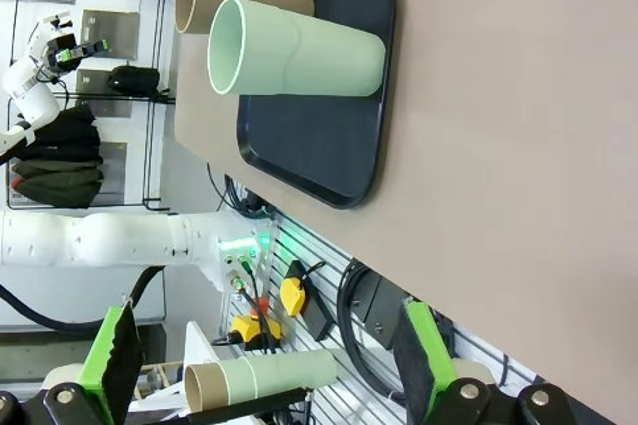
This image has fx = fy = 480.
Sanity check: how long is the mint green cup really?
=> 17.2 cm.
Measured side to side, is the mint green cup larger than 20 cm? Yes or no?
=> No.
I'm trying to tell which is farther from the camera, the black tray or the mint green cup.
=> The black tray.
What's the length of the vector from the black tray located at (x=337, y=135) to the mint green cup located at (x=296, y=48)?
=> 16.0 cm.
